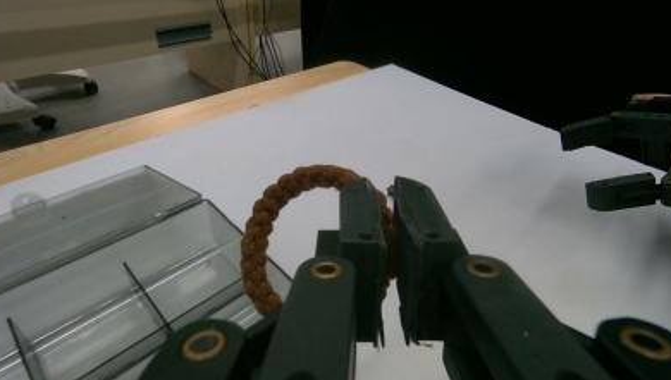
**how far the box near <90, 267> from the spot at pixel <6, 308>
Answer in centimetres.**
4.1 cm

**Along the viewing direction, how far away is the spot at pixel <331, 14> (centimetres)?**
138.5 cm

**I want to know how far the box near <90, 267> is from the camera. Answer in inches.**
8.9 in

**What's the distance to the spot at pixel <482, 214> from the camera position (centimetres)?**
33.9 cm

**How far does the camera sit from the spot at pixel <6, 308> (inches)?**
7.9 in

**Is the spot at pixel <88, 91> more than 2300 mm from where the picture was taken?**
Nope

